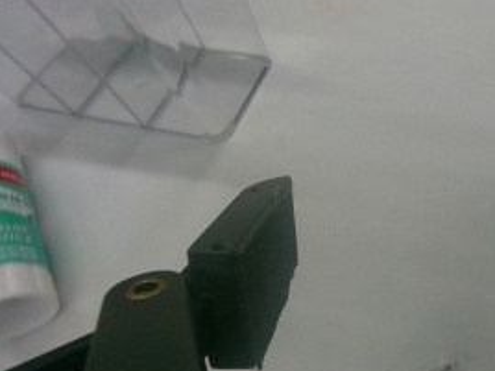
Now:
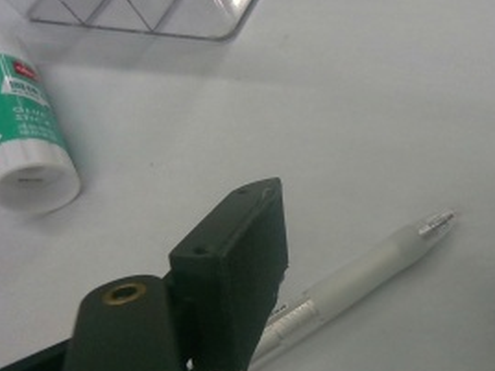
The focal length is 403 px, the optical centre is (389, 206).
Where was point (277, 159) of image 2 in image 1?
hidden
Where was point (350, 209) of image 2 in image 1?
[343, 344]
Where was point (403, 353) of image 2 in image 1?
out of view
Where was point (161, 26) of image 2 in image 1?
[154, 121]
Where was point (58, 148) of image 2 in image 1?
[37, 269]
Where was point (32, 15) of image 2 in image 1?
[22, 100]
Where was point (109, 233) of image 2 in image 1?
hidden
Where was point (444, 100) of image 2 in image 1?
[441, 220]
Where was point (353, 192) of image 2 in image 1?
[347, 324]
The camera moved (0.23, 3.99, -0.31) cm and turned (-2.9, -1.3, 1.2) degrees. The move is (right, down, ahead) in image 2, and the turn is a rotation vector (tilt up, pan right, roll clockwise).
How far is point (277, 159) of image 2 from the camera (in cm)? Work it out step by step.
In image 1: hidden, so can't triangulate
Depth: about 15.8 cm
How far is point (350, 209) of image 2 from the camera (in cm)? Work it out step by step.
In image 1: (343, 344)
Lens distortion: small
With the camera's turn undone = (343, 344) rotated by (2.9, 1.3, -1.2) degrees = (356, 322)
Shift in y = 322 - 209 = 113 px
Pixels from centre = 322 - 206 = 116 px
Depth = (focal length * move down - pixels from centre * move ahead) / shift = (403 * 3.99 - 116 * (-0.31)) / 113 = (1607.97 - (-35.96)) / 113 = 1643.93 / 113 = 14.5 cm
